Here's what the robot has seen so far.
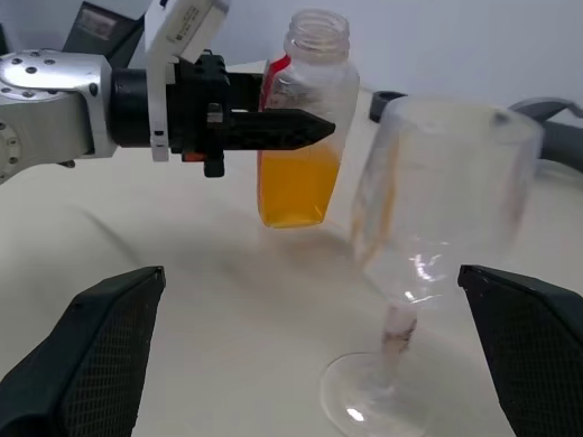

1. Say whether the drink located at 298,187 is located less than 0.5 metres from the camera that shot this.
Yes.
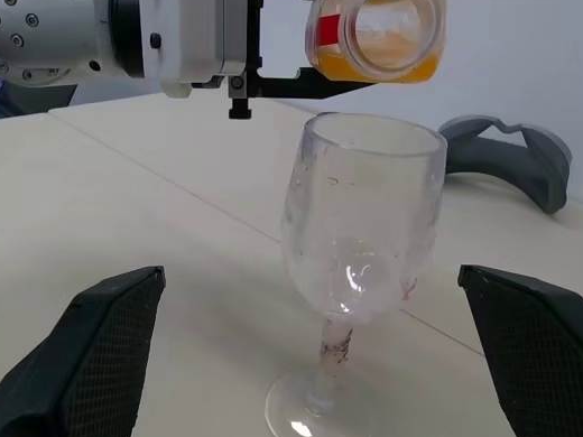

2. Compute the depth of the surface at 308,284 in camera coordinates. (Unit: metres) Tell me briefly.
Approximately 0.197 metres.
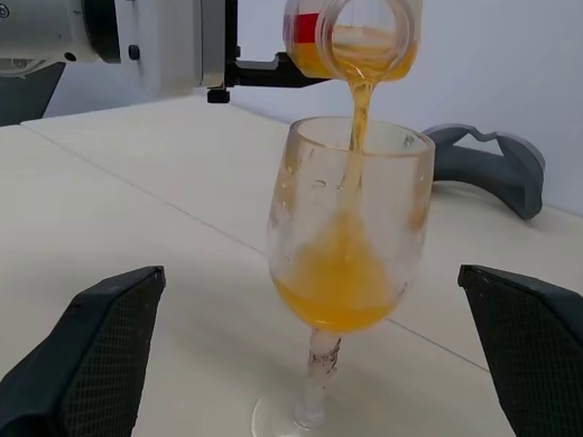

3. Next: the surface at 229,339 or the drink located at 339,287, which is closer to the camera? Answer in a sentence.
It's the drink located at 339,287.
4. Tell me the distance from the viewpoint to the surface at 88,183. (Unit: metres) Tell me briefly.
Somewhere near 0.499 metres.
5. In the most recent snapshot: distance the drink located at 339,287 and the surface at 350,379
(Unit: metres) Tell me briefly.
Looks like 0.127 metres.
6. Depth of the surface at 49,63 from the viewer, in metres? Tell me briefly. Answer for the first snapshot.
About 0.256 metres from the camera.
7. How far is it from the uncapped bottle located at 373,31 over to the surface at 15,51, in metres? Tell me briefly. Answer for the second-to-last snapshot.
roughly 0.166 metres
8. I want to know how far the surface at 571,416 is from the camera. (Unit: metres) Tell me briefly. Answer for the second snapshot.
About 0.067 metres.
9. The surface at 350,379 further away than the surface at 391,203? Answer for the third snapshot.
Yes.
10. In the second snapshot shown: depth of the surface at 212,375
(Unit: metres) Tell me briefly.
About 0.268 metres.
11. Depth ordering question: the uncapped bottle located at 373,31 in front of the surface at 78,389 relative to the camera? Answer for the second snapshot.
No.
